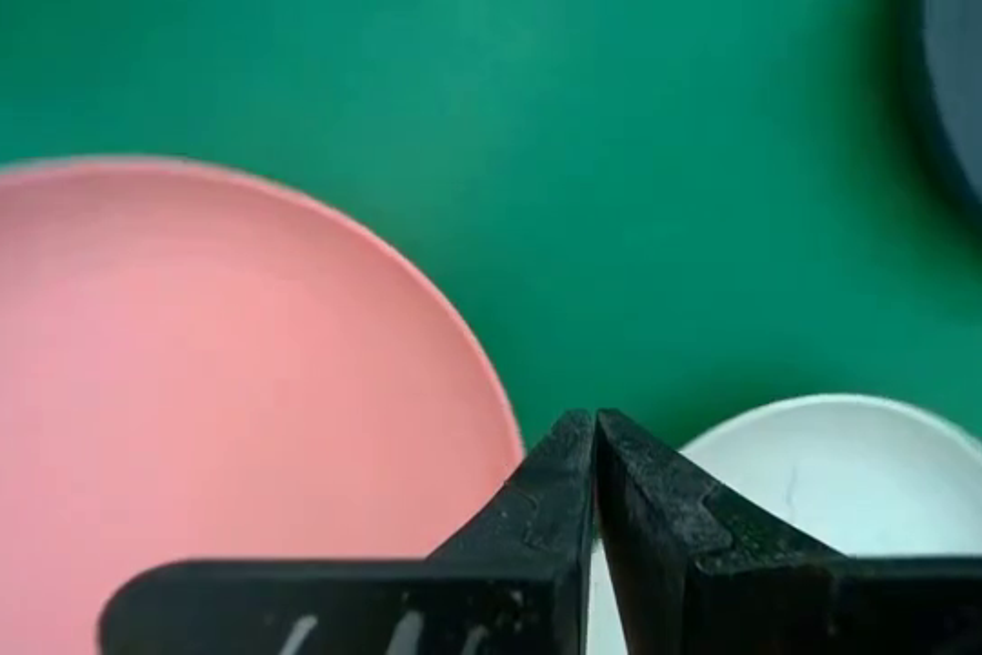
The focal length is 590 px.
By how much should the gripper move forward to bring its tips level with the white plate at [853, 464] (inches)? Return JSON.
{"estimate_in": 4.0}

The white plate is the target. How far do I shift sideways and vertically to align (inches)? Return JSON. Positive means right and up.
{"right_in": 4.4, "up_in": -2.8}

